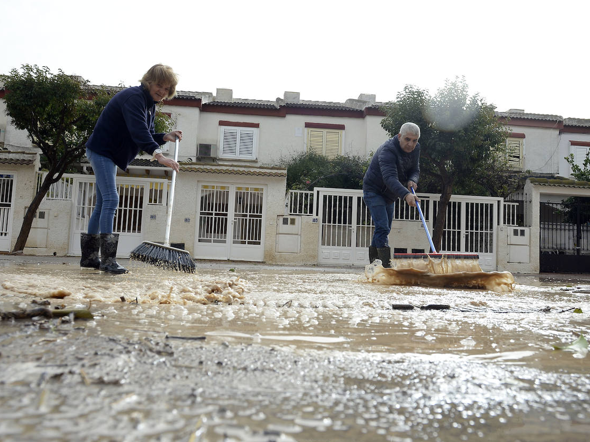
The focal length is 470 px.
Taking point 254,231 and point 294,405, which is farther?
point 254,231

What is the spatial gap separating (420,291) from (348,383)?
3.04 m

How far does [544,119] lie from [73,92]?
66.0 ft

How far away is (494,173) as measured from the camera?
16858 mm

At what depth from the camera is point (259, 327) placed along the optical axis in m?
1.84

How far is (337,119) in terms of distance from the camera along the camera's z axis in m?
21.9

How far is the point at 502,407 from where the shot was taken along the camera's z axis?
992 millimetres

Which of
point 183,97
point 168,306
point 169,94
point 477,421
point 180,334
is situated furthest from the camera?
point 183,97

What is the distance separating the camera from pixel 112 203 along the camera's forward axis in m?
4.46

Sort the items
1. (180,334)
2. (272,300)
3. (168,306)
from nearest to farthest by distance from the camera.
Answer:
(180,334) < (168,306) < (272,300)

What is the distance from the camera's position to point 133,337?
147 cm

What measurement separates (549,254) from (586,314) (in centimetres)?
1359

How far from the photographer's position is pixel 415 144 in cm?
626

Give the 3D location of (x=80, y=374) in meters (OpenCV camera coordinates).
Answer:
(-0.47, 0.34, 1.05)

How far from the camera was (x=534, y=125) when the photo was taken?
2217 cm

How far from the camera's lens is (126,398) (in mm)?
912

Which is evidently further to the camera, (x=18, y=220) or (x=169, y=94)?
(x=18, y=220)

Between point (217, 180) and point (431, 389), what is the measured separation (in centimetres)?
1362

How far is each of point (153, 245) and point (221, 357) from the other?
11.3ft

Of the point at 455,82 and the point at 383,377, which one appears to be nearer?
the point at 383,377

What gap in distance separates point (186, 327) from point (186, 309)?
55 cm

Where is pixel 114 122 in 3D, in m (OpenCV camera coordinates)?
(-1.68, -0.92, 4.40)

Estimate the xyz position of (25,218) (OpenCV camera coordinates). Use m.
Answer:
(-7.41, -0.08, 13.05)
